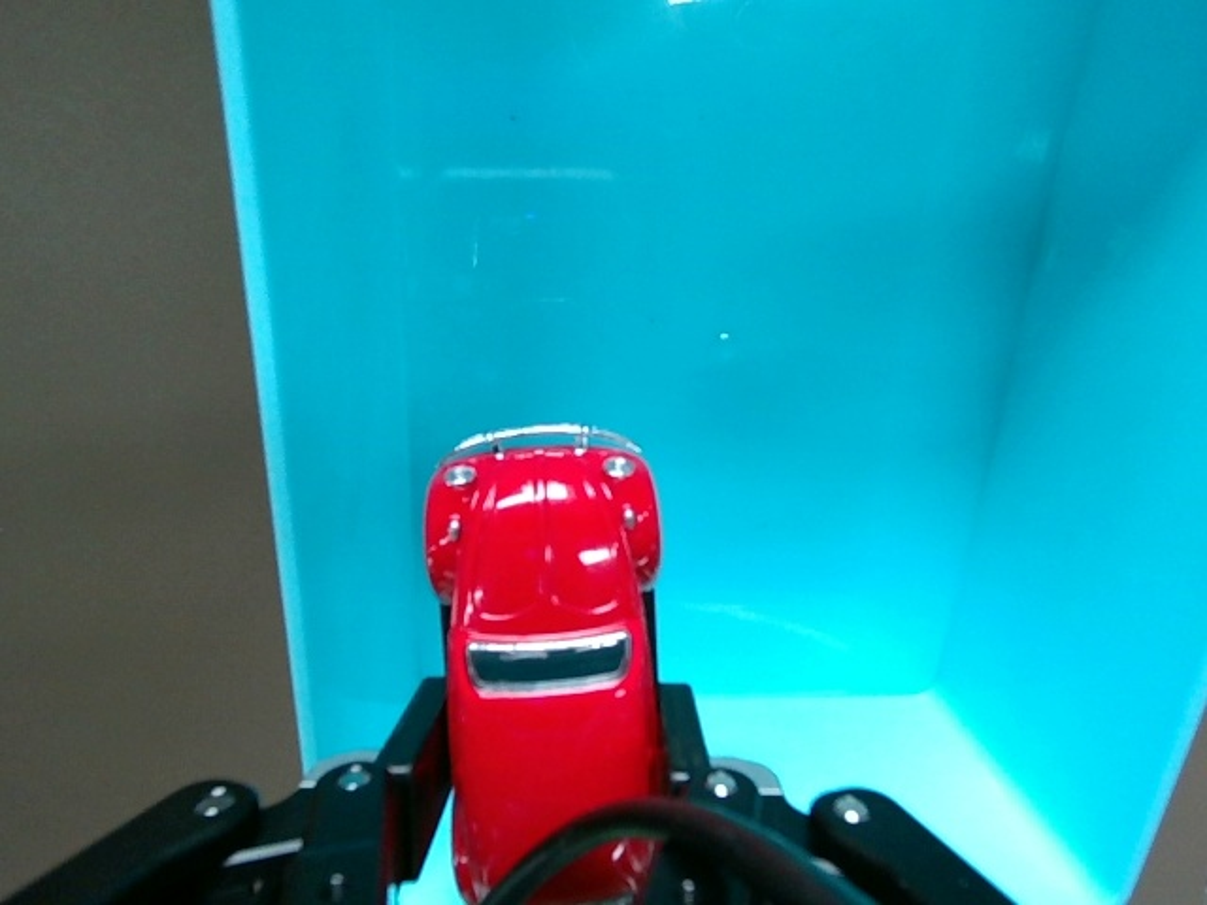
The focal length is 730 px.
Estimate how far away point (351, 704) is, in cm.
20.2
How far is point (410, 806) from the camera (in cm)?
12.2
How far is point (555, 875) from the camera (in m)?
0.12
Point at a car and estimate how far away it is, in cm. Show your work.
Position in the image: (542, 532)
Opposite edges: (447, 670), (652, 652)
Size in pixels = √((652 − 447)² + (670 − 652)²) = 206 px
True size ≈ 3.8 cm
Depth = focal length × true size ÷ size in pixels = 730 × 3.8 ÷ 206 = 13.5 cm
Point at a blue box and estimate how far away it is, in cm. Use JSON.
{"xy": [860, 255], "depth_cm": 23.0}
